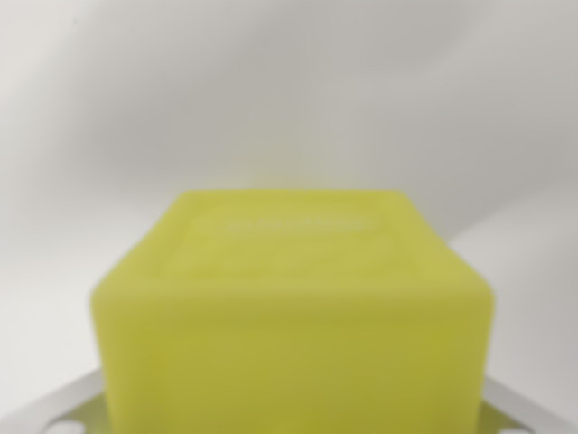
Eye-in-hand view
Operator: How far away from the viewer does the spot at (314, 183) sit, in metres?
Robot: about 0.140 metres
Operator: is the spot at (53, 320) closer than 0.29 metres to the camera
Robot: yep
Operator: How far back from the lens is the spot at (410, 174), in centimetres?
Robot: about 13.9 centimetres
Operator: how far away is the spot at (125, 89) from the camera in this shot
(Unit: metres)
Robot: about 0.132 metres
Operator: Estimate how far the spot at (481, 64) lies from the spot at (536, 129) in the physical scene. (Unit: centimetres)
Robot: about 2.6 centimetres
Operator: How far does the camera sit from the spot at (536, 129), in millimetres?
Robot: about 135 millimetres
